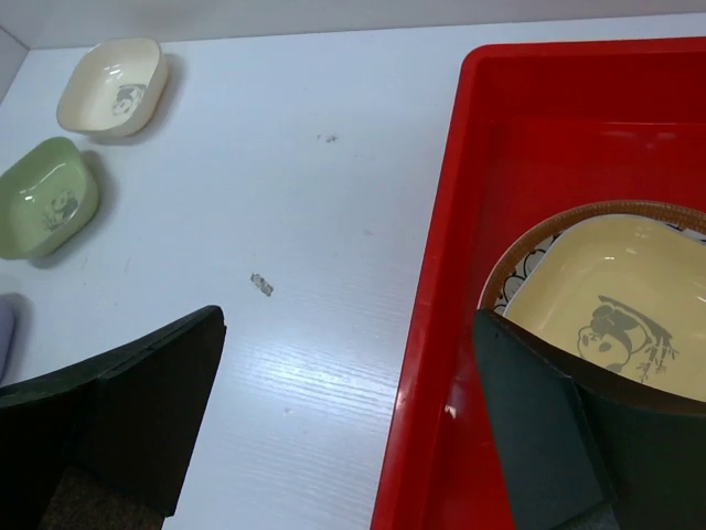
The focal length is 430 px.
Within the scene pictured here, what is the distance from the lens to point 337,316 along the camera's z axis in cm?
38.6

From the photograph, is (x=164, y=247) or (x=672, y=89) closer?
(x=672, y=89)

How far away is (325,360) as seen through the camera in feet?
1.232

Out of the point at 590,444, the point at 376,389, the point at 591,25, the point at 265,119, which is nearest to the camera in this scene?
the point at 590,444

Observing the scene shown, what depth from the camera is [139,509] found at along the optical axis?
9.5 cm

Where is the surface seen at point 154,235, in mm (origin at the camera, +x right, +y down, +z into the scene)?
(-232, -29, 480)

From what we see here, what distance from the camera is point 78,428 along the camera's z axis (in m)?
0.075

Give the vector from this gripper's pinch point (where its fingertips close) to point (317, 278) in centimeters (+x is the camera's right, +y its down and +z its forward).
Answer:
(-3.7, -0.3, 25.5)

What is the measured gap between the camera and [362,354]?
36.8 cm

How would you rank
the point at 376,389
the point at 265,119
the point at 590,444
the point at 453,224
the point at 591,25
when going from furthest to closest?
the point at 265,119 → the point at 591,25 → the point at 376,389 → the point at 453,224 → the point at 590,444

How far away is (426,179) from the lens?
406mm

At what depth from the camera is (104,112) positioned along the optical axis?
574mm

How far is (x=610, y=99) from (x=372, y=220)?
221 mm

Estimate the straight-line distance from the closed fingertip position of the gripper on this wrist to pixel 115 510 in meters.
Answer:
0.083

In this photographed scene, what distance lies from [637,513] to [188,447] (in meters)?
0.107

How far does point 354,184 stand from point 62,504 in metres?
0.376

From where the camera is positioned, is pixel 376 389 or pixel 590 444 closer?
pixel 590 444

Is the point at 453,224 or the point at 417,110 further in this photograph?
the point at 417,110

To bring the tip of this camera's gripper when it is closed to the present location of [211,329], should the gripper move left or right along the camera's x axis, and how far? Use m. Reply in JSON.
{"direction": "left", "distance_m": 0.042}

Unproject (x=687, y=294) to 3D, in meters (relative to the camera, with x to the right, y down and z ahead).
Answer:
(0.213, 0.021, 0.281)

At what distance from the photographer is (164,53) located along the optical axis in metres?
0.583

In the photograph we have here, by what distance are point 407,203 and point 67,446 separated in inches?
13.93

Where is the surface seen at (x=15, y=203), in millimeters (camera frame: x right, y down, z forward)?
(-445, -74, 549)

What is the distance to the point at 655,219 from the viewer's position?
30.4cm

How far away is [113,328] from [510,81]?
454mm

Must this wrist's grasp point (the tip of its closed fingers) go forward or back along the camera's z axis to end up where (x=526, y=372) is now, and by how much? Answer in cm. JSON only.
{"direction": "back", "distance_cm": 5.0}

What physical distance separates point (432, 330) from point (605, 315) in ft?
0.396
